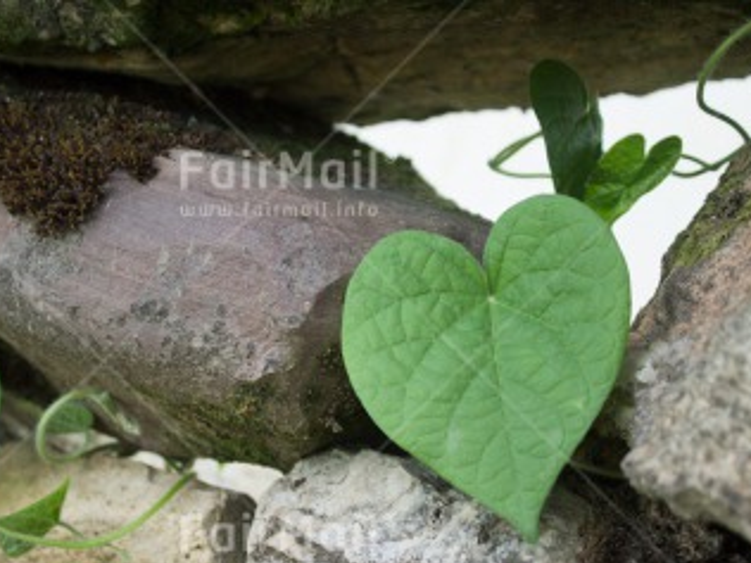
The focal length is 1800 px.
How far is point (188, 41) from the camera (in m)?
0.653
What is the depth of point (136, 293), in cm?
60.5
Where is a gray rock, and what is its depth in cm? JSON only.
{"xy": [186, 300], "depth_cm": 59.6}
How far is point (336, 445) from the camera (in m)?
0.610
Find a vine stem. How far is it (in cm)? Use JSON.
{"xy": [81, 542], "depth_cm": 62.1}
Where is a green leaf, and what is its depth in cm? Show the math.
Position in the image: (493, 348)
Edge pixels: (433, 469), (566, 198)
Size in pixels = √((566 − 433)² + (469 − 198)²) = 302 px
Physical size ≈ 9.0 cm
Distance = focal length × physical size / size in pixels = 1800 × 9.0 / 302 = 53.6 cm
